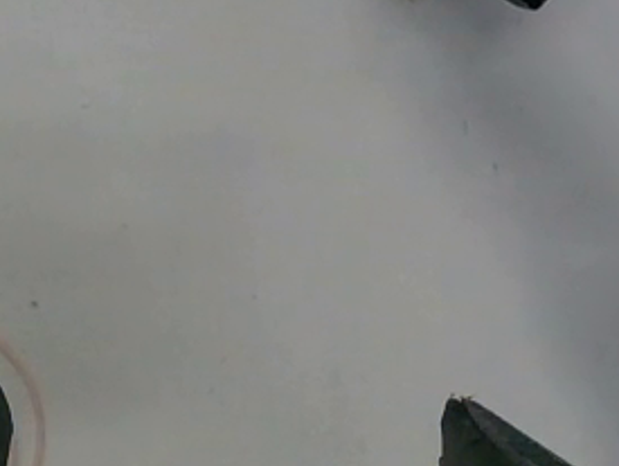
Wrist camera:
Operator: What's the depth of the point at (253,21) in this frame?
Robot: 54.0 cm
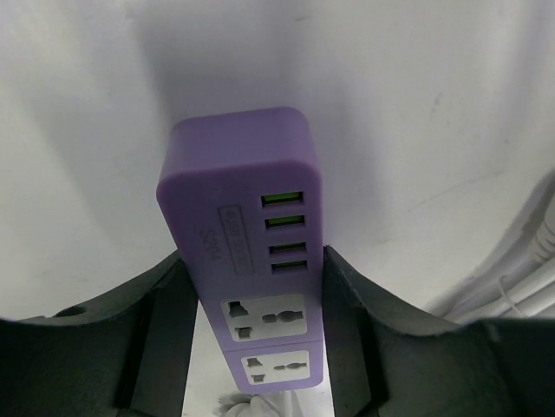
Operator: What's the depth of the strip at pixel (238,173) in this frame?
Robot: 9.0 cm
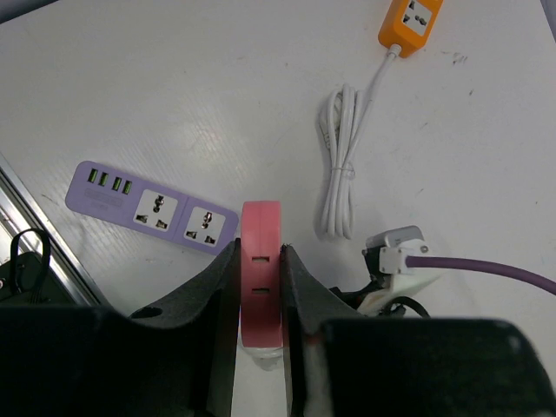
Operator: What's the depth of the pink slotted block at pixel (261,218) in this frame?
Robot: 13.9 cm
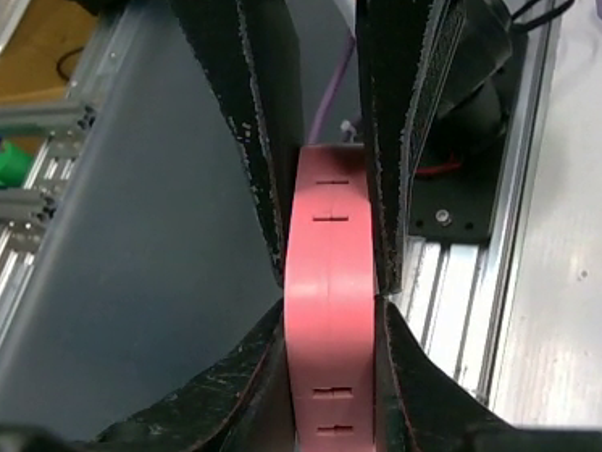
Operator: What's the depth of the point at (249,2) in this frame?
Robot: 12.0 cm
